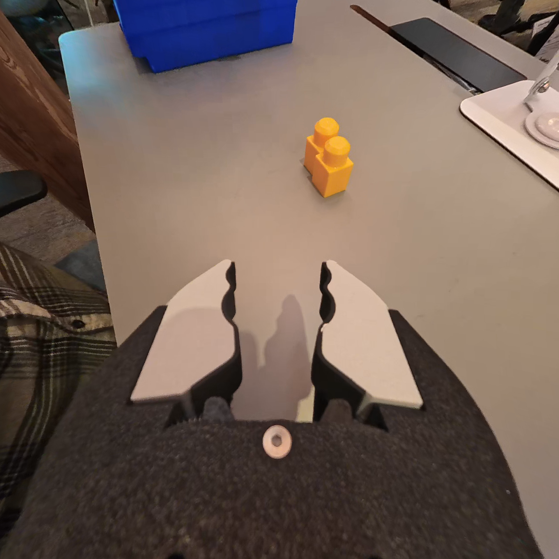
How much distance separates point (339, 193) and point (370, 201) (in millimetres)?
38

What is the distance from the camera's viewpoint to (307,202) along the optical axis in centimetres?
28.5

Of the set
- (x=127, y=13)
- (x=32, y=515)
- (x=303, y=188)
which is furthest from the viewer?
(x=127, y=13)

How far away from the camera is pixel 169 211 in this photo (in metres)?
0.282

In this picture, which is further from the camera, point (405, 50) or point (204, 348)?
point (405, 50)

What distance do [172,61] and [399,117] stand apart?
38.6cm

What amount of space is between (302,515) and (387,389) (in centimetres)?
3.6

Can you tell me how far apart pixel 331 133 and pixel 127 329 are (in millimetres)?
289

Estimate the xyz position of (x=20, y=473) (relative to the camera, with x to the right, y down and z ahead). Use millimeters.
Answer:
(-211, 158, 191)

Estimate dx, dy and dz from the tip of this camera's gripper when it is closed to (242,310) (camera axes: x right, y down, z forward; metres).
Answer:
(-0.036, 0.039, 0.086)

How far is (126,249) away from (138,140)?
0.603 ft

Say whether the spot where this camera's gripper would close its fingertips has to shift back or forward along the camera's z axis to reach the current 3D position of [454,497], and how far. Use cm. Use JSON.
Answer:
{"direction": "back", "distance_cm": 10.1}

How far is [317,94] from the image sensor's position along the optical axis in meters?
0.376

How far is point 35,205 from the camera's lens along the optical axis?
1243mm

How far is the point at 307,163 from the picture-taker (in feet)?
0.982

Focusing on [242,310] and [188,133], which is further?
[188,133]

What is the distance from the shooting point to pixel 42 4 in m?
1.388

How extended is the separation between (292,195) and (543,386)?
0.299 m

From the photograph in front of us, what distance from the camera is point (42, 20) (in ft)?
5.007

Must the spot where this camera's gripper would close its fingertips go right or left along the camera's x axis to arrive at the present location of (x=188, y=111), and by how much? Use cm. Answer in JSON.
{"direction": "left", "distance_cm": 14.0}

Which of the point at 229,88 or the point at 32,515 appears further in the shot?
the point at 229,88

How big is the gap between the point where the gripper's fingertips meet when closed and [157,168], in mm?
270

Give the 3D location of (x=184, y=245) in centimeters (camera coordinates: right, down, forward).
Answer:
(-10.6, -3.7, 26.1)

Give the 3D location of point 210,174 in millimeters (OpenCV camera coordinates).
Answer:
(-90, -136, 305)

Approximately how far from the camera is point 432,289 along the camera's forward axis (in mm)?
237

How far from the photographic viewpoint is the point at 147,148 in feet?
1.074

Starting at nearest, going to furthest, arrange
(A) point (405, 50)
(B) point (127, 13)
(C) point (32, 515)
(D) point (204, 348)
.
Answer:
1. (C) point (32, 515)
2. (D) point (204, 348)
3. (B) point (127, 13)
4. (A) point (405, 50)
